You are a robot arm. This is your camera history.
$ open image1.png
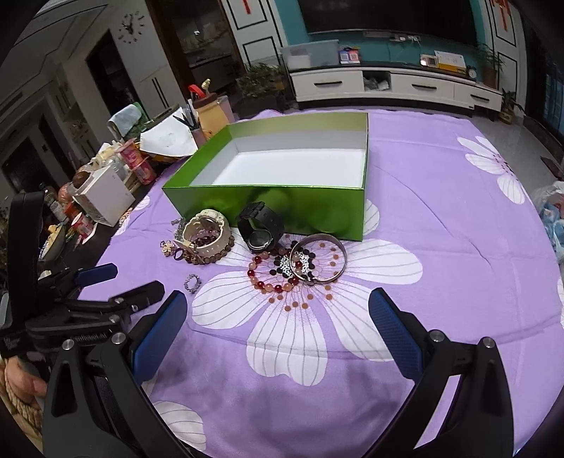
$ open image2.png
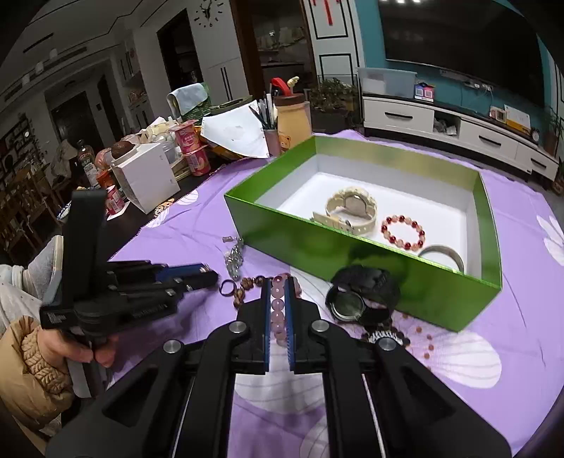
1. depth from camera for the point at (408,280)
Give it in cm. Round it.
I'd estimate 14 centimeters.
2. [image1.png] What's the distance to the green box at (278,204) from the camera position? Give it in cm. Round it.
Its depth is about 23 centimeters.
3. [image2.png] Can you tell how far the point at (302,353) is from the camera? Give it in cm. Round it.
The camera is 7 centimeters from the point at (302,353).
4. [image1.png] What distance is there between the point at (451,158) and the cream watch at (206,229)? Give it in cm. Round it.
Around 43 centimeters.
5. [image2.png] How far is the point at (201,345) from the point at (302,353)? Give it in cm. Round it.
4 centimeters
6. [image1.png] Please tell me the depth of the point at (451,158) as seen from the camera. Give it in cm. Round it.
Estimated at 28 centimeters.
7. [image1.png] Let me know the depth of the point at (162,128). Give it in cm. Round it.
Roughly 51 centimeters from the viewpoint.
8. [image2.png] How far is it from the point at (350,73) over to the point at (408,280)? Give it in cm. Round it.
~214 centimeters
